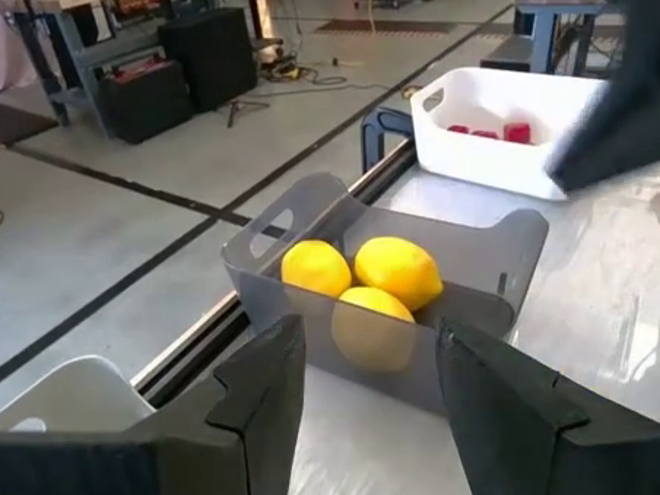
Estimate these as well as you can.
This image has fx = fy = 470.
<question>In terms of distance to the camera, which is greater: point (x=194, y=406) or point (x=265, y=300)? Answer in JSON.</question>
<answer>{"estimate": "point (x=265, y=300)"}</answer>
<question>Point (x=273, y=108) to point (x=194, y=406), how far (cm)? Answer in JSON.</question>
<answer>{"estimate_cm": 337.1}</answer>
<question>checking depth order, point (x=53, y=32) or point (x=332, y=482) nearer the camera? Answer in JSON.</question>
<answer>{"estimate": "point (x=332, y=482)"}</answer>
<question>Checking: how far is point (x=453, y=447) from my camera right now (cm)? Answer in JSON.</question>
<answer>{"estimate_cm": 27.9}</answer>
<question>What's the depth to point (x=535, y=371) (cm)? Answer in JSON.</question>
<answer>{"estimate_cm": 7.5}</answer>
